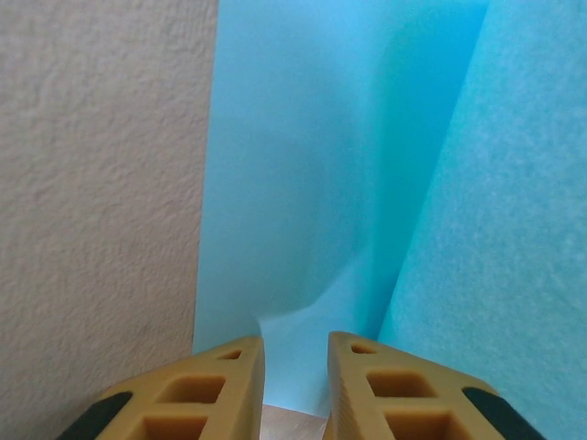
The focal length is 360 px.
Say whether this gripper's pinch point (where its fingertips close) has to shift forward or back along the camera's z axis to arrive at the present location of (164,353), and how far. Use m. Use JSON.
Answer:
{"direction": "back", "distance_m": 0.022}

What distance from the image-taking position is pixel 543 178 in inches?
2.47

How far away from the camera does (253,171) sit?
6.5cm

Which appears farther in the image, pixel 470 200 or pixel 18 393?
pixel 470 200

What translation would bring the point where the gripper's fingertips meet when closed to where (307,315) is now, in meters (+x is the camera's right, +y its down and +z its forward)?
(0.004, -0.008, 0.003)

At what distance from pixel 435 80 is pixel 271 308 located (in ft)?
0.212

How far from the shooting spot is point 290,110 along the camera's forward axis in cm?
6.4

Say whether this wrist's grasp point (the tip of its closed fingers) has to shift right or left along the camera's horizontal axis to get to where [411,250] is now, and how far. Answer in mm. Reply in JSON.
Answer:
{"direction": "right", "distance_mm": 32}

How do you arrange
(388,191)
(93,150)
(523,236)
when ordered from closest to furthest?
(93,150) < (523,236) < (388,191)

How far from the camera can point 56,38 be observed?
0.127 ft

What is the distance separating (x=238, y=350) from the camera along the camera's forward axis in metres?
0.081

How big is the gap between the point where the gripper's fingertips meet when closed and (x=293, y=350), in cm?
0.9

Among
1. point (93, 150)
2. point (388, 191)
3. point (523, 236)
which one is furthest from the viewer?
point (388, 191)

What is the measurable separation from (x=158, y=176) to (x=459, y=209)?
64 mm

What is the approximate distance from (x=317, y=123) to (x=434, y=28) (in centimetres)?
3.3

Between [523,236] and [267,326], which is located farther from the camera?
[267,326]

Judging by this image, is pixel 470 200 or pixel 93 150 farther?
pixel 470 200

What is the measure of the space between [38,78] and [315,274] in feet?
0.223

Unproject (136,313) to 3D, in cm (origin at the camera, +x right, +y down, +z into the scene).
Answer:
(-2.7, 1.7, 6.3)

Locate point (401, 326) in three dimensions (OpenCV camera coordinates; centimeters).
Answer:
(3.1, 3.0, 9.9)

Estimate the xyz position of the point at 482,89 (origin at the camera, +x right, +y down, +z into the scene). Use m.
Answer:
(0.041, -0.027, 0.075)

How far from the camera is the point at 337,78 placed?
67 millimetres

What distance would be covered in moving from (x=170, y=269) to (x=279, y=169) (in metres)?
0.027

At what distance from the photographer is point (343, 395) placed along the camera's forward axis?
0.067 metres

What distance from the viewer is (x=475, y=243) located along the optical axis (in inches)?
3.00

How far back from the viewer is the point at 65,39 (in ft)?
0.129

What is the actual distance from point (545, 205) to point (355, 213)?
0.038 metres
